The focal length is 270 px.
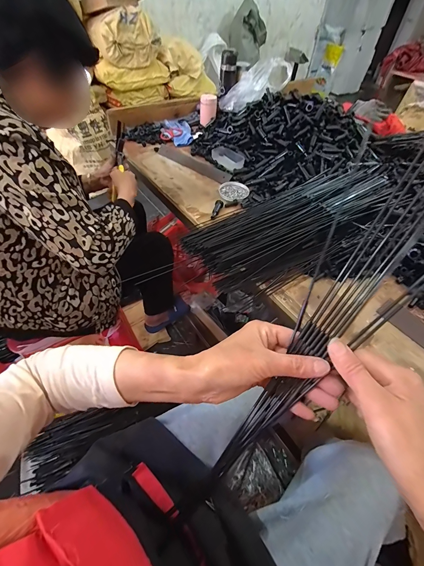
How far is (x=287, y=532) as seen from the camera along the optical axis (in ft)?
1.339

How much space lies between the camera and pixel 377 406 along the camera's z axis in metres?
0.201

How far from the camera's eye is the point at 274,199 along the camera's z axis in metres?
0.734

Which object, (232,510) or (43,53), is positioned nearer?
(232,510)

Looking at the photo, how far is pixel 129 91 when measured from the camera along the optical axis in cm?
173.9

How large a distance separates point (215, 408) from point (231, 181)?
2.090 feet

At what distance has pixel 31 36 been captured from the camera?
47.6 cm

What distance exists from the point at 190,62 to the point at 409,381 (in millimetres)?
2233

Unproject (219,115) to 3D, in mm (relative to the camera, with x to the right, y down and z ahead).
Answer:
(31, -674, 1091)

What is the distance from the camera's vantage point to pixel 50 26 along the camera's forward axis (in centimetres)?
47.9

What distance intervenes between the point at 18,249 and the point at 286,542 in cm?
72.6

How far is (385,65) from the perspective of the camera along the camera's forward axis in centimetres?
185.7

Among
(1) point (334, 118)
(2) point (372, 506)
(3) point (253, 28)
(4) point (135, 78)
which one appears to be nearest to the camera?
(2) point (372, 506)

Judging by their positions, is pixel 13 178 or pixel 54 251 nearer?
pixel 13 178

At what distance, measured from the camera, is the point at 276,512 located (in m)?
0.438

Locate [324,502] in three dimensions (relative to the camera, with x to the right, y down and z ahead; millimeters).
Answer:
(171, 335, 414)

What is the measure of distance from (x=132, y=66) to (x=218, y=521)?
2.186m

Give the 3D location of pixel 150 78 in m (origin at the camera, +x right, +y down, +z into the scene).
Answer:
(-0.395, -1.314, 1.747)

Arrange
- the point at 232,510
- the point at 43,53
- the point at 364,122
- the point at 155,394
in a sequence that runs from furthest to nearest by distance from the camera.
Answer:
1. the point at 364,122
2. the point at 43,53
3. the point at 232,510
4. the point at 155,394

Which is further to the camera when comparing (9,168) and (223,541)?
(9,168)

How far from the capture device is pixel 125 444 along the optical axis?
482 millimetres

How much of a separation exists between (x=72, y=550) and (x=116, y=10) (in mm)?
2206

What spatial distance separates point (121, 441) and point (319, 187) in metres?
0.737
